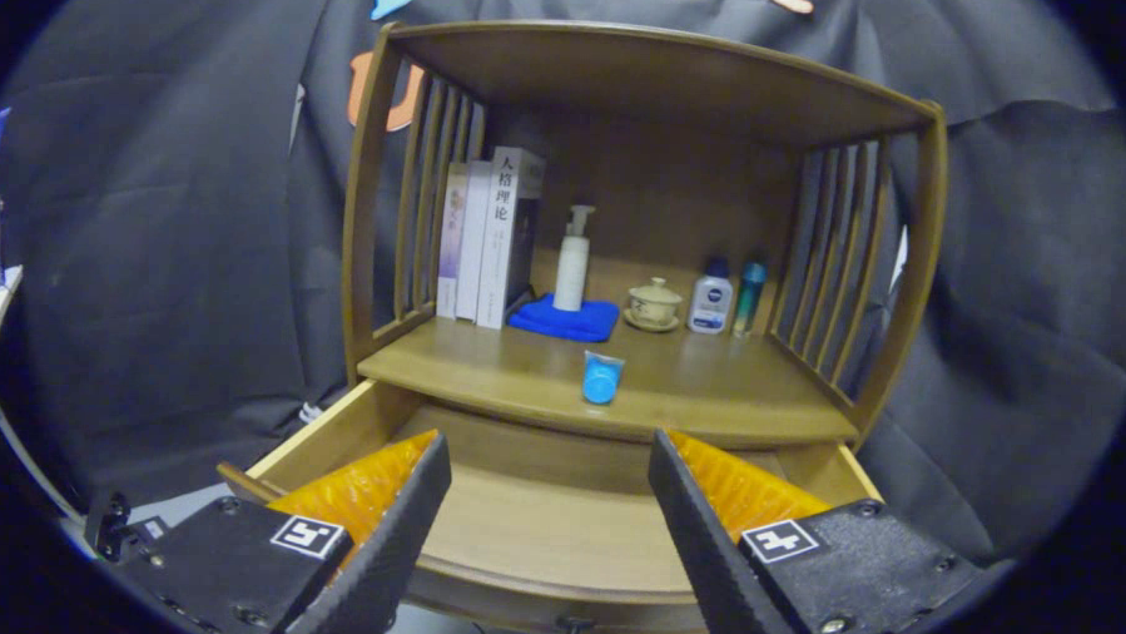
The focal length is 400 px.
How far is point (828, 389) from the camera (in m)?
0.40
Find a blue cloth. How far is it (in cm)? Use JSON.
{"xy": [580, 326], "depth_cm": 55.1}
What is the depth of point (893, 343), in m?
0.29
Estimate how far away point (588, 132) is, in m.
0.63
